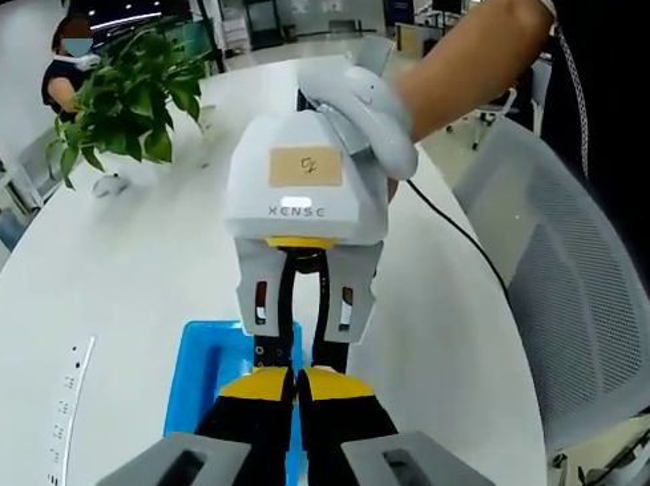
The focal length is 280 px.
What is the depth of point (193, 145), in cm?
71.1
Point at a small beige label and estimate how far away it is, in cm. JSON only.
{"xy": [295, 166], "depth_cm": 9.8}
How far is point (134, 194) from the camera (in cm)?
58.6
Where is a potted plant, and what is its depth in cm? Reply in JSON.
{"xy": [124, 77], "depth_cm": 42.1}
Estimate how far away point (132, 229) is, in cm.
49.2
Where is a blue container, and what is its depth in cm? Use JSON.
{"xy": [216, 349], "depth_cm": 29.7}
